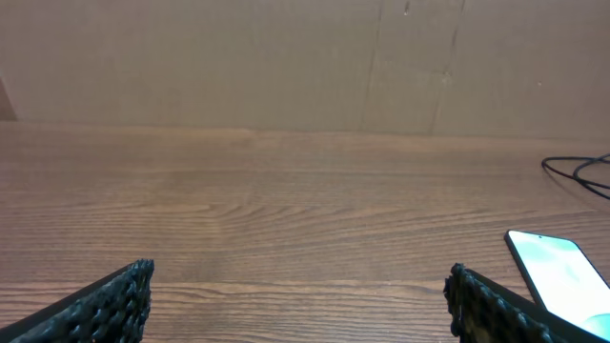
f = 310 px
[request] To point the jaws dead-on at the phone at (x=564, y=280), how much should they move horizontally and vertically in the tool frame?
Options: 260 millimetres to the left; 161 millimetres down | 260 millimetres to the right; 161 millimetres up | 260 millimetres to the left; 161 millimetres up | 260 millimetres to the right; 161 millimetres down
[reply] 260 millimetres to the right; 161 millimetres down
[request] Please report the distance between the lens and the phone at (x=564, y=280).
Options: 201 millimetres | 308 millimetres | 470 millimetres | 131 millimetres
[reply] 308 millimetres
